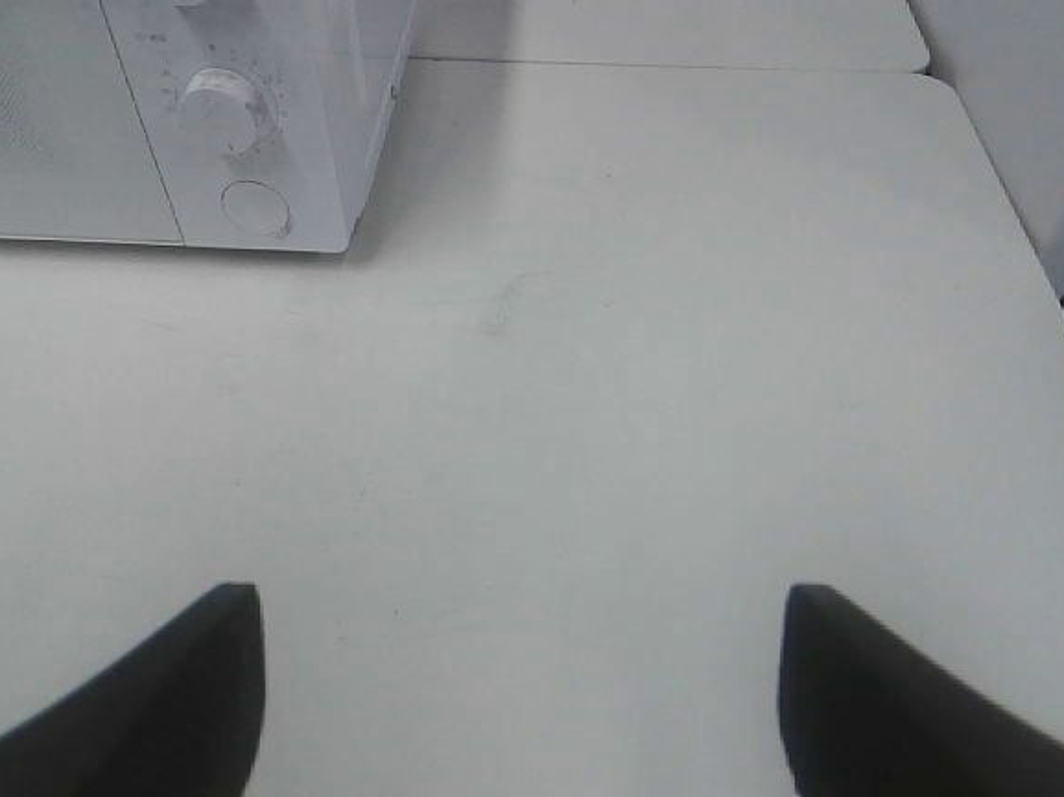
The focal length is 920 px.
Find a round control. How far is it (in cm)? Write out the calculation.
Location: (227, 118)
Opposite edges: (205, 144), (248, 79)
Size in pixels = √((248 − 205)² + (144 − 79)²) = 78 px
Real size ≈ 3.8 cm
Depth = focal length × real size ÷ size in pixels = 920 × 3.8 ÷ 78 = 44.8 cm
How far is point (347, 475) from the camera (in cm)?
43.6
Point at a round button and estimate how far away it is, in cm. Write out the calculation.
Location: (257, 207)
Opposite edges: (221, 199), (291, 216)
Size in pixels = √((291 − 221)² + (216 − 199)²) = 72 px
Real size ≈ 3.7 cm
Depth = focal length × real size ÷ size in pixels = 920 × 3.7 ÷ 72 = 47.3 cm
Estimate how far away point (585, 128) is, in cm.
63.8
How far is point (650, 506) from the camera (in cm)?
42.4
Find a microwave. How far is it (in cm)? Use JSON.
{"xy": [113, 120], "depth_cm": 46.6}
